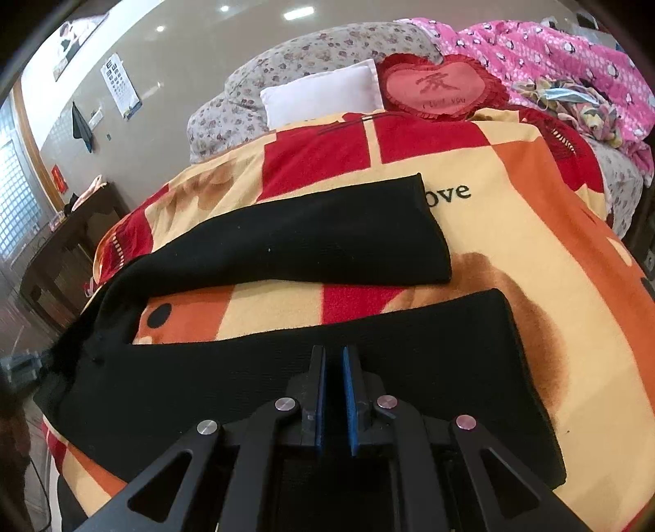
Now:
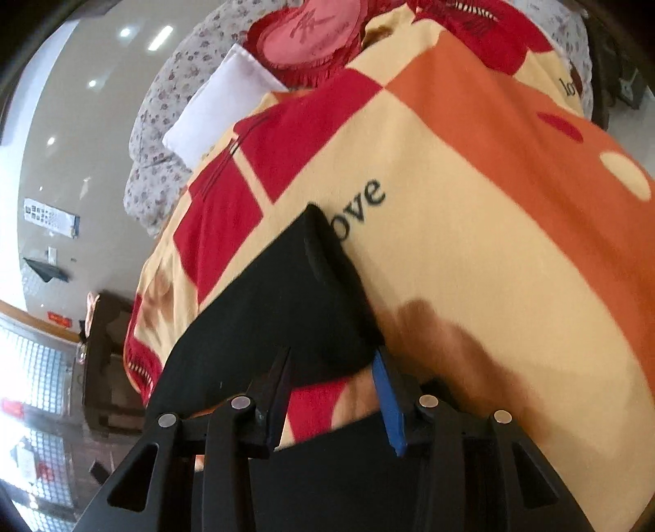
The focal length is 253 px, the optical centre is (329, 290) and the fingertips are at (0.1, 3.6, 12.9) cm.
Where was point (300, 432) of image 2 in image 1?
[333, 316]
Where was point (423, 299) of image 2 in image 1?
[483, 254]
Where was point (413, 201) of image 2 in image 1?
[488, 207]
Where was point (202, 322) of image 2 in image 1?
[260, 208]
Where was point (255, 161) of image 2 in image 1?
[381, 134]
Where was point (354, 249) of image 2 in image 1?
[437, 214]
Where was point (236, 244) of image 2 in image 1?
[332, 173]
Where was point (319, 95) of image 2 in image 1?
[445, 125]
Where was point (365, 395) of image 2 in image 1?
[423, 298]
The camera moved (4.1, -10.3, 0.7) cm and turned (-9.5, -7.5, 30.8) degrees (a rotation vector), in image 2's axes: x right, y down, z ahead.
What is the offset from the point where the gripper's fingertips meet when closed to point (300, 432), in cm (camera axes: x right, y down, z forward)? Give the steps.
Match in image 1: (333, 316)
Lens distortion: too large to triangulate
Depth ~ 14.1 cm
Right of the camera ~ -1.8 cm
Down from the camera ~ 9.0 cm
Offset = (right, down, depth) - fingertips = (-1.8, 9.0, 14.1) - (0.1, 3.6, 12.9) = (-1.9, 5.4, 1.2) cm
Would the fingertips close on that exact spot? no
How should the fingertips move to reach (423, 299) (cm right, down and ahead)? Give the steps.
Match in image 1: (483, 254)
Lens distortion: too large to triangulate
Depth ~ 11.7 cm
Right of the camera ~ 4.6 cm
Down from the camera ~ 0.4 cm
Offset = (right, down, depth) - fingertips = (4.6, 0.4, 11.7) - (0.1, 3.6, 12.9) = (4.5, -3.2, -1.2) cm
Would the fingertips close on that exact spot? no
